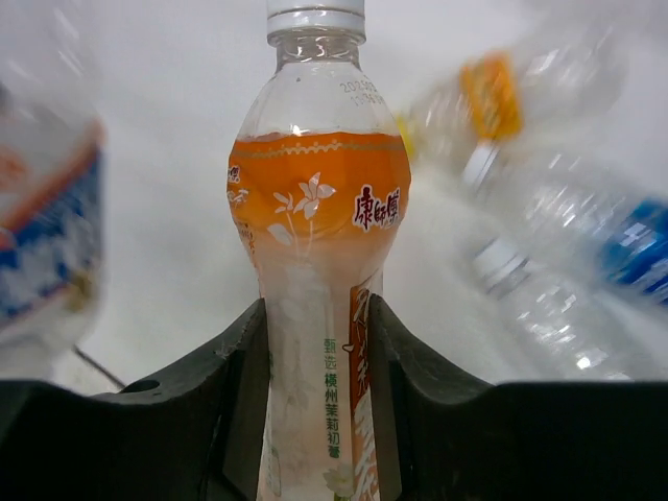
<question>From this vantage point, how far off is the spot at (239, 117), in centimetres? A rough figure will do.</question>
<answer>34</answer>
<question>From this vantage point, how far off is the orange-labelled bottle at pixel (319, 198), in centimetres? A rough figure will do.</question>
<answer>11</answer>
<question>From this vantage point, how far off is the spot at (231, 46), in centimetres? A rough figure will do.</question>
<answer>35</answer>
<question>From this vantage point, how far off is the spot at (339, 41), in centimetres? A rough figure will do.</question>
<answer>12</answer>
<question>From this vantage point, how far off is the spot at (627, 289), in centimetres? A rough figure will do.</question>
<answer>26</answer>
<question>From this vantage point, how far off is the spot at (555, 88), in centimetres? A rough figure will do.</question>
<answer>29</answer>
